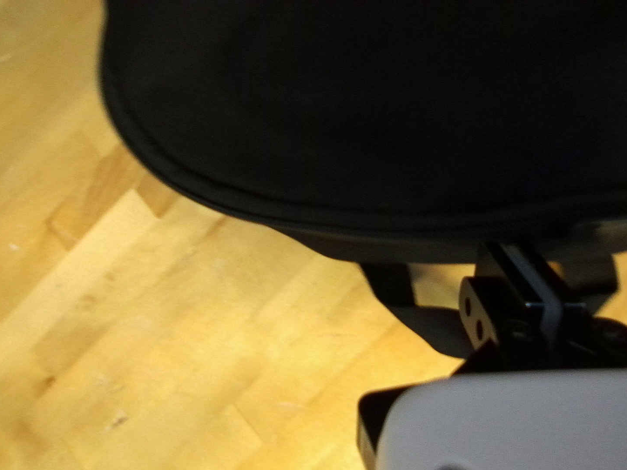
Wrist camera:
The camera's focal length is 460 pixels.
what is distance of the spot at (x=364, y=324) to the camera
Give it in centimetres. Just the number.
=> 25.0
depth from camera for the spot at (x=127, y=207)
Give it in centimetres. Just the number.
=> 29.0
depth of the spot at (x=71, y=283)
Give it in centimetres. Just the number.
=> 29.4
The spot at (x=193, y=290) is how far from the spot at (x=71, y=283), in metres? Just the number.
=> 0.085
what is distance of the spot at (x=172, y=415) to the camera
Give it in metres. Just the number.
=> 0.270
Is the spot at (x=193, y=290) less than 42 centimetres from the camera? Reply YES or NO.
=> YES
